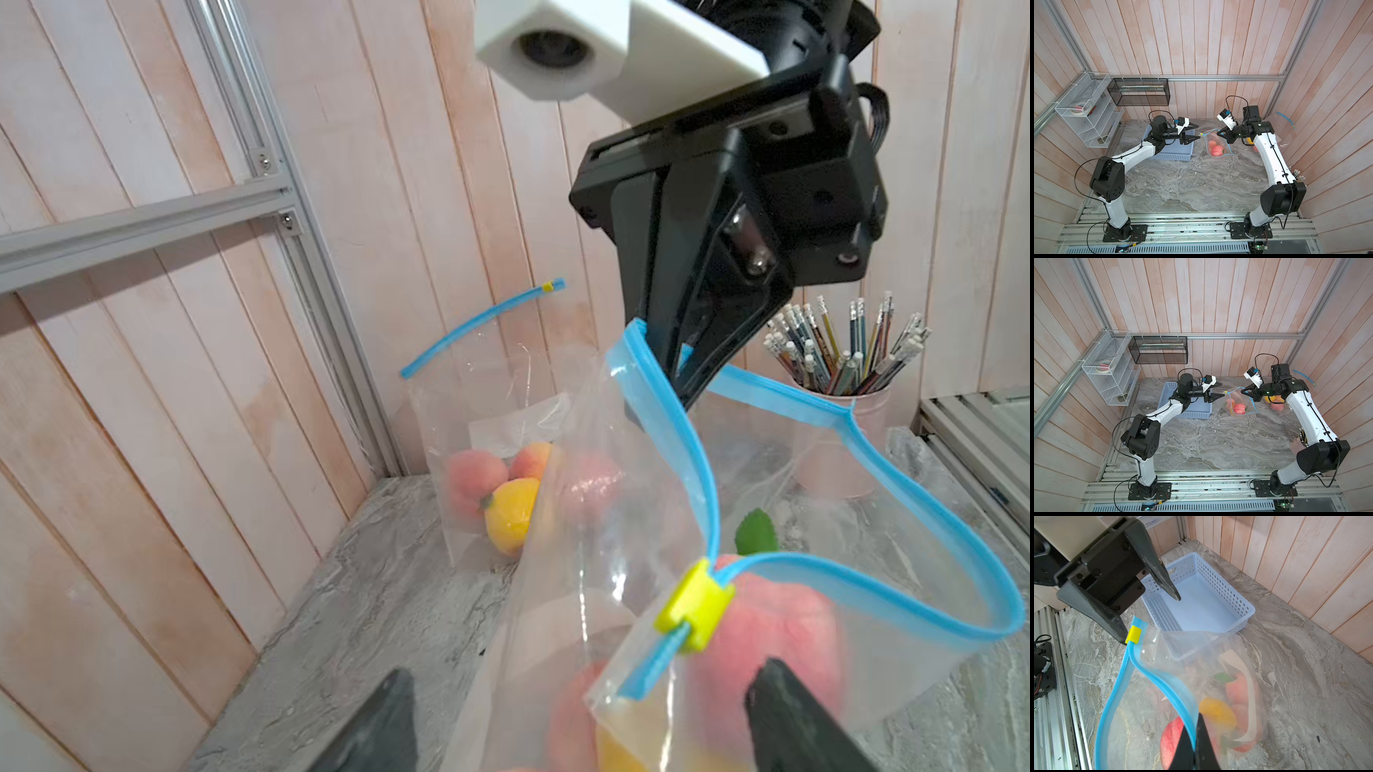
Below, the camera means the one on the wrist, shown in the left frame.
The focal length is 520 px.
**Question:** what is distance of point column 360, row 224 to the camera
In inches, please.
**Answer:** about 25.1 in

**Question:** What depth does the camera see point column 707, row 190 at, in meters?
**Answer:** about 0.148 m

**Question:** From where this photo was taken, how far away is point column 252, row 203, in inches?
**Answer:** about 22.2 in

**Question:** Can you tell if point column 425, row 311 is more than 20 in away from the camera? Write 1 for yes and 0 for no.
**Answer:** 1

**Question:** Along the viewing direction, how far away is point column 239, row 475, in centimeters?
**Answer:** about 54.9 cm

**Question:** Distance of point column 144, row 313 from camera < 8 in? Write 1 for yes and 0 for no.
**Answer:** 0

